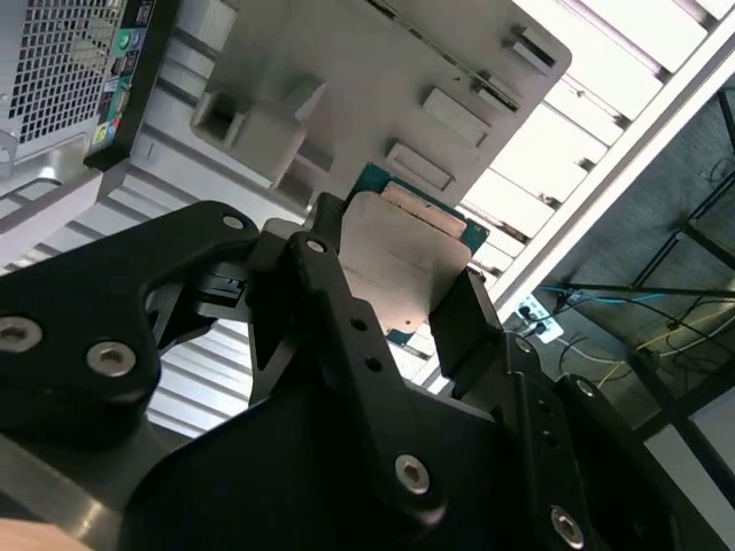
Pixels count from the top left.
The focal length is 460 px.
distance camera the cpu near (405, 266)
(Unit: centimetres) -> 14.8 cm
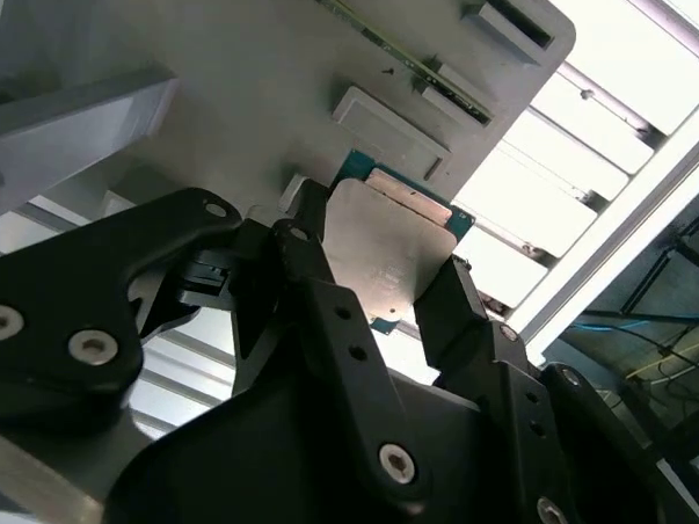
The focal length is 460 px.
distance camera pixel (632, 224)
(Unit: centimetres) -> 24.7 cm
